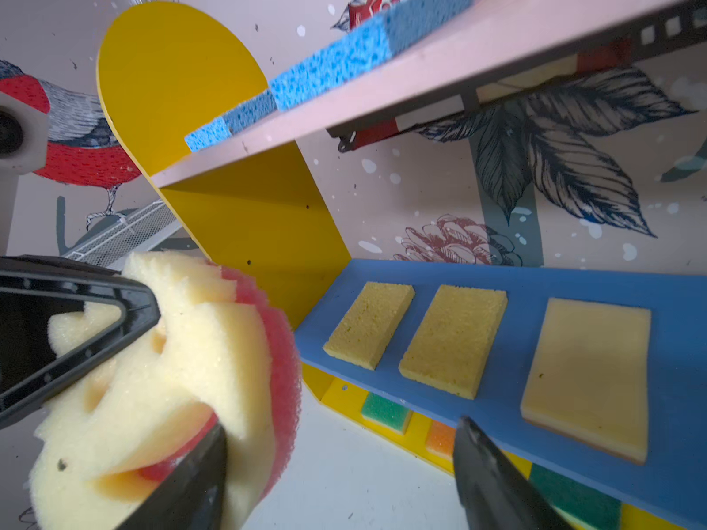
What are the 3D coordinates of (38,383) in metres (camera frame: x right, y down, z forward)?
(-0.121, 0.042, 0.111)

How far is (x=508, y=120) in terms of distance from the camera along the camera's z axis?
1.480 feet

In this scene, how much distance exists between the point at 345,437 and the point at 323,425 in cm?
4.9

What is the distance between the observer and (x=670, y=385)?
8.72 inches

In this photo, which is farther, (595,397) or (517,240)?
(517,240)

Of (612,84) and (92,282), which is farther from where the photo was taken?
(612,84)

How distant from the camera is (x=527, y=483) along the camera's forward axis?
69 millimetres

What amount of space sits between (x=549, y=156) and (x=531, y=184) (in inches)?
1.88

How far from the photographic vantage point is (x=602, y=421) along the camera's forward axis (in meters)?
0.206

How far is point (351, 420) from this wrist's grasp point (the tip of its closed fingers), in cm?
40.6

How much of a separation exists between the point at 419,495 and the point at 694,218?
49.9 cm

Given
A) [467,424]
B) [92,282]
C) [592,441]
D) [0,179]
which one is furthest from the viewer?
[592,441]

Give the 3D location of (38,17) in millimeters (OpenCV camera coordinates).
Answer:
(-546, -401, 494)

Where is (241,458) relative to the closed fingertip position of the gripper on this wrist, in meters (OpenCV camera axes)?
(-0.029, 0.003, -0.009)

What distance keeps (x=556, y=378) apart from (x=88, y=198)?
0.763 m

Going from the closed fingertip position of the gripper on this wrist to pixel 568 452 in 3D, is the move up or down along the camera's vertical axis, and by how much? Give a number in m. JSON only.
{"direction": "down", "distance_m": 0.076}

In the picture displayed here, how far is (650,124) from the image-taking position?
37.8 cm

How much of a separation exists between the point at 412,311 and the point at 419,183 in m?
0.292

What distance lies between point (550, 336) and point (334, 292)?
0.308 meters

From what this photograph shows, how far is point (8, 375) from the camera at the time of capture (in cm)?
11.6

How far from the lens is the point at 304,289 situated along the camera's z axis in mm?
472

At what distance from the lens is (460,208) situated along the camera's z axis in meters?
0.575

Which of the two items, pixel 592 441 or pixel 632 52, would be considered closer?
pixel 592 441

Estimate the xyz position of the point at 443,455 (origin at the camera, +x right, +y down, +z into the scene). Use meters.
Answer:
(0.107, 0.213, 0.362)

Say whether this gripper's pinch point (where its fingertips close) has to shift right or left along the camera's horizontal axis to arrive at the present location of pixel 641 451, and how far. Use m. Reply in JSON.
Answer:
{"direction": "right", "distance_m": 0.180}

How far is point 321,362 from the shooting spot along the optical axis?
1.270 feet

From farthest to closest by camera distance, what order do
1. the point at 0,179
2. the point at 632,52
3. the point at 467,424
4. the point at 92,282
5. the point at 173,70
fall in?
the point at 173,70 → the point at 632,52 → the point at 0,179 → the point at 92,282 → the point at 467,424
